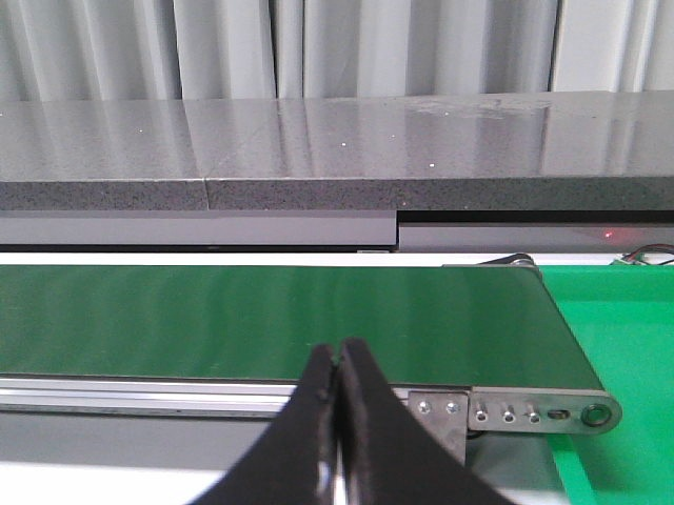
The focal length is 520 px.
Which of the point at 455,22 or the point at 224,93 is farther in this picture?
the point at 224,93

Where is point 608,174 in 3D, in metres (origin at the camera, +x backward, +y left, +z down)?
(-0.560, -0.294, -0.071)

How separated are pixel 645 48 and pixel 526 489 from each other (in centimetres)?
104.5

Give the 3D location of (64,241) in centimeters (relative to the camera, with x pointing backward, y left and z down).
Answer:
(-66.0, 33.9, 0.1)

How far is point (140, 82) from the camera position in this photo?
1237 millimetres

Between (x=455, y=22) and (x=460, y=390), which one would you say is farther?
(x=455, y=22)

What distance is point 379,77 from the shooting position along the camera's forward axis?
3.841ft

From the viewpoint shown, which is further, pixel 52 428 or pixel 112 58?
pixel 112 58

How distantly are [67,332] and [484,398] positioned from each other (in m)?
0.277

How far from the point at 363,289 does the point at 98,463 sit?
8.48 inches

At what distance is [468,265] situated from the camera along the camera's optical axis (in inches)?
16.89

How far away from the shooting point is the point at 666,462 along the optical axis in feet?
1.059

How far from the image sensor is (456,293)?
391 millimetres

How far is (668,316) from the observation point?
0.471m

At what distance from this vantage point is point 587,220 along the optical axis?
59.4 centimetres

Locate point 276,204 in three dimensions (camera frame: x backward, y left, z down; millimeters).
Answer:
(-599, 66, -41)

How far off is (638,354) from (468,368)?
203mm

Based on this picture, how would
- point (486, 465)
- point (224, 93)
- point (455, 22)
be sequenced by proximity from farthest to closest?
point (224, 93) > point (455, 22) > point (486, 465)

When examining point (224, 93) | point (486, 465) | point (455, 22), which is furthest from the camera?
point (224, 93)

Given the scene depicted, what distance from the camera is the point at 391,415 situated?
82mm

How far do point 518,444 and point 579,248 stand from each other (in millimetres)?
333

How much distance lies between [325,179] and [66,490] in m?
0.376

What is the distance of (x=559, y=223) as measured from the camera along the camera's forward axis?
59.7 centimetres
